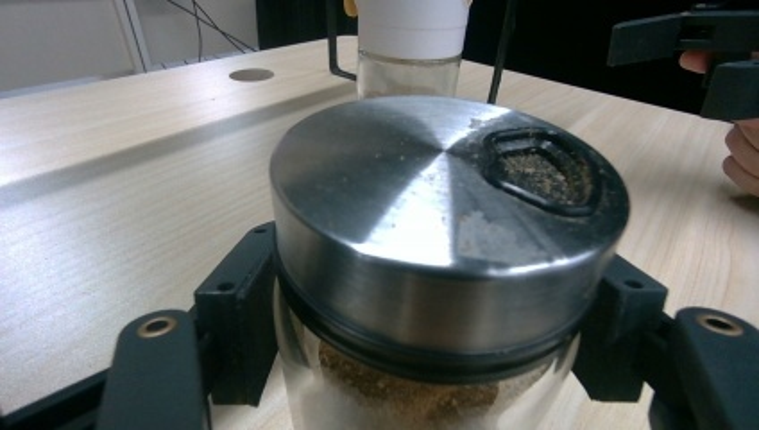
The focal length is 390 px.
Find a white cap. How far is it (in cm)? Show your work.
Location: (409, 29)
Opposite edges: (358, 29), (464, 29)
Apparent size = 464 - 358 = 106 px
Actual size: about 5.8 cm
Depth = focal length * actual size / apparent size = 390 * 5.8 / 106 = 21.3 cm
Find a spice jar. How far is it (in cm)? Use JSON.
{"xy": [430, 335], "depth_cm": 5.8}
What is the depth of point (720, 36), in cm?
24.3
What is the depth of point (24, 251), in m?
0.21
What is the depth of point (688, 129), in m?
0.39
